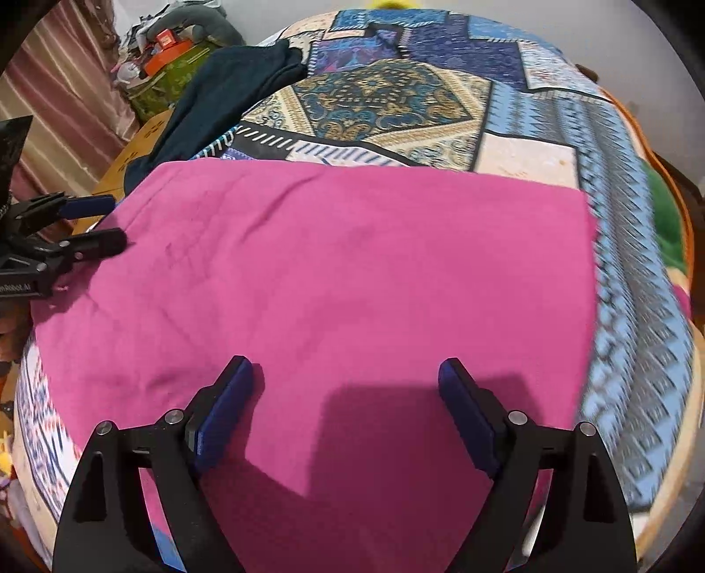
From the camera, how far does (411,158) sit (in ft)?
0.66

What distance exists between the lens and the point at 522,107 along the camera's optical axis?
199 mm

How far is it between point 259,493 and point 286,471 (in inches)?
0.61

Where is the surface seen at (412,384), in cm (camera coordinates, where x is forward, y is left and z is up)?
(10.3, -2.8, -3.7)

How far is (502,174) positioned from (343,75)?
0.21m

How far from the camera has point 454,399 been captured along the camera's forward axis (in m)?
0.09

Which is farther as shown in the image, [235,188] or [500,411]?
[235,188]

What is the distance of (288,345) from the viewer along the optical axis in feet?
0.38

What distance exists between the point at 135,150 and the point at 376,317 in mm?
873

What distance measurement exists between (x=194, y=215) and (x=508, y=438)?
0.20 metres

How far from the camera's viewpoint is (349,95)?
22.9 cm

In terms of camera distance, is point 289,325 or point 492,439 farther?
point 289,325

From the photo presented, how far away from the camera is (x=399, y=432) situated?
9.3 cm

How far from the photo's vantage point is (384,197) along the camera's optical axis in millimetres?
161

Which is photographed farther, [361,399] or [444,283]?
[444,283]

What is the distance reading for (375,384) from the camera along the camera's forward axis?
0.342ft

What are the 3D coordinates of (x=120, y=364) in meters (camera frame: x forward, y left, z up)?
(0.099, 0.112, -0.036)

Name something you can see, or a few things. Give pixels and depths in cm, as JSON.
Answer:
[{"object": "pink pants", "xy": [344, 273], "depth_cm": 13.1}]
